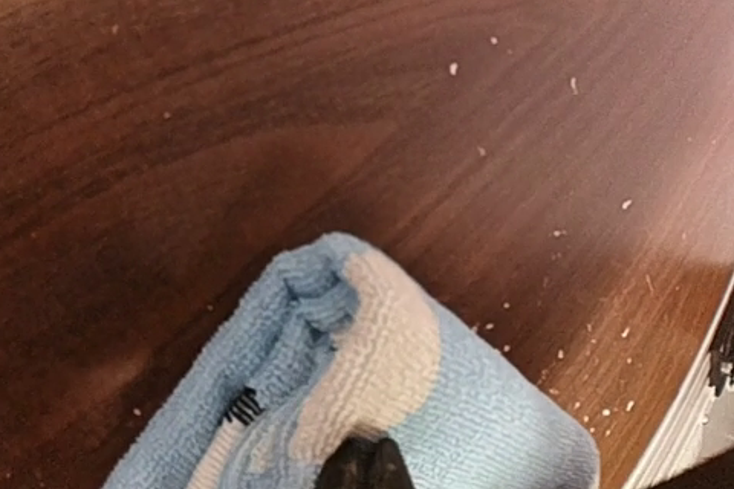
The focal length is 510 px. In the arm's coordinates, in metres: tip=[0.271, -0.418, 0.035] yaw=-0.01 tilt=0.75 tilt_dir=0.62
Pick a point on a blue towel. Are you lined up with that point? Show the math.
Blue towel: pixel (337, 349)
Spot straight below the gripper: (295, 415)
Error right in the image ≈ -0.008 m (measured in the arm's xy plane; from this camera angle, the point appears right of the landing spot)
Error up in the image ≈ 0.027 m
Image right, in the arm's axes = (cos(yaw), sin(yaw)) = (cos(-0.01), sin(-0.01)) = (1.000, -0.010)
Image up, in the arm's axes = (-sin(yaw), cos(yaw)) = (0.010, 1.000)
Move = error right × image right + error up × image up = -0.008 × (1.000, -0.010) + 0.027 × (0.010, 1.000) = (-0.008, 0.027) m
Target = tip + move = (0.271, -0.418) + (-0.008, 0.027) = (0.263, -0.391) m
Length of the move = √((-0.008)² + 0.027²) = 0.028 m
Lined up (within 0.02 m)? 0.028 ≥ 0.02, so no
